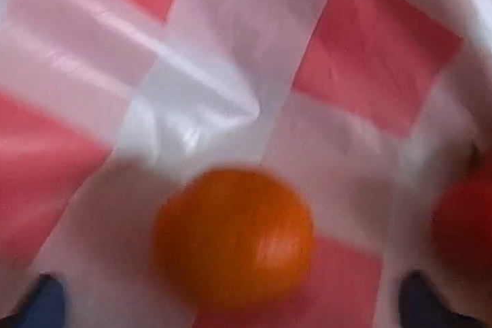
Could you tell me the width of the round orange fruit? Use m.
0.046 meters
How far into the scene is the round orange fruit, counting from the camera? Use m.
0.105 meters
